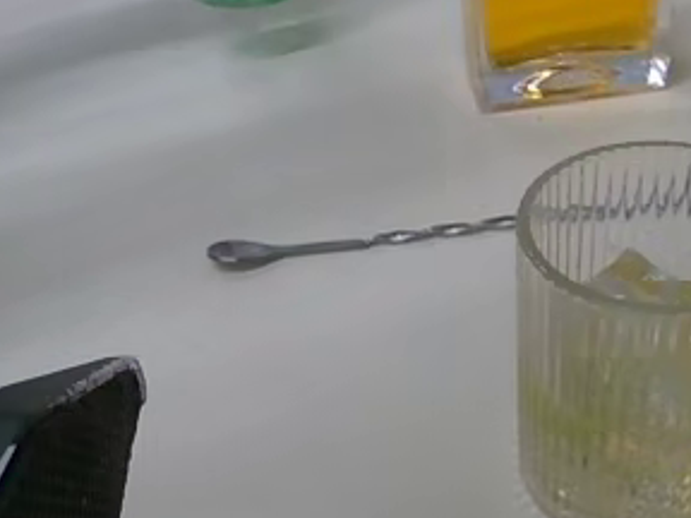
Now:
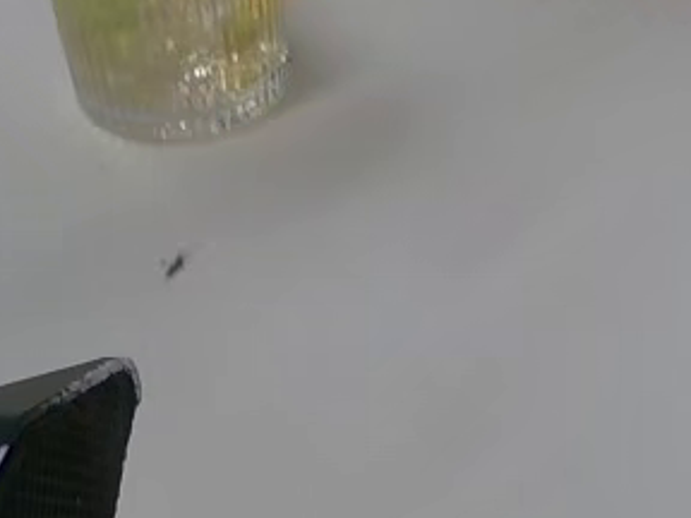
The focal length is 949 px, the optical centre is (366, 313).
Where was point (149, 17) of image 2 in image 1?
[619, 448]
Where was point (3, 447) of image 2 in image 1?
on the gripper
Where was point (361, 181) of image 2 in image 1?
out of view
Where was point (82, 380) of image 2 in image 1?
on the gripper
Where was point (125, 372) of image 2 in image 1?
on the gripper
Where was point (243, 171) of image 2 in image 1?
out of view
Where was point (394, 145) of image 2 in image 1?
out of view
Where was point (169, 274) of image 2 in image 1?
out of view
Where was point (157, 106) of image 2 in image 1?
[604, 512]
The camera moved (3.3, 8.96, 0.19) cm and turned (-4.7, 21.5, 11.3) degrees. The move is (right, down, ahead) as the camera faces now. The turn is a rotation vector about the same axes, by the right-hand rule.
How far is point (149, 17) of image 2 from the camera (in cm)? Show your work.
In image 1: (619, 448)
Lens distortion: small
With the camera's turn undone = (619, 448) rotated by (4.7, -21.5, -11.3) degrees = (271, 350)
Disparity in y = 350 - 17 = 333 px
Pixels from centre = 350 - 313 = 37 px
Depth = (focal length * move down - pixels from centre * move ahead) / disparity = (949 * 8.96 - 37 * 0.19) / 333 = (8503.04 - 7.03) / 333 = 8496.01 / 333 = 25.5 cm
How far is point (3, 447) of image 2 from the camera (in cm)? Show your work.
In image 1: it moves with the camera, so can't triangulate
Depth: about 7.0 cm
